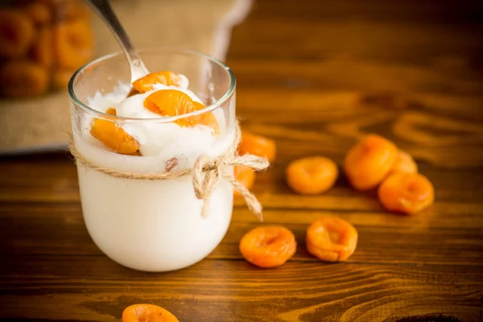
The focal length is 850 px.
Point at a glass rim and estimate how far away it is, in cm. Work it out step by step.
Position in the image: (153, 119)
Edges: (68, 90), (235, 82)
Span in pixels = sqrt((235 - 68)^2 + (90 - 82)^2) = 167 px
Actual span ≈ 7.8 cm
Depth = focal length * actual span / span in pixels = 850 * 7.8 / 167 = 39.7 cm
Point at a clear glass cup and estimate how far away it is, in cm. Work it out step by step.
Position in the image: (152, 203)
Edges: (152, 50), (154, 270)
Span in pixels = sqrt((154 - 152)^2 + (270 - 50)^2) = 220 px
Actual span ≈ 10.6 cm
Depth = focal length * actual span / span in pixels = 850 * 10.6 / 220 = 41.0 cm
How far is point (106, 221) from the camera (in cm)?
41.1
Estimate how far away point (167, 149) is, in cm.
38.4
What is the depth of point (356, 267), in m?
0.44
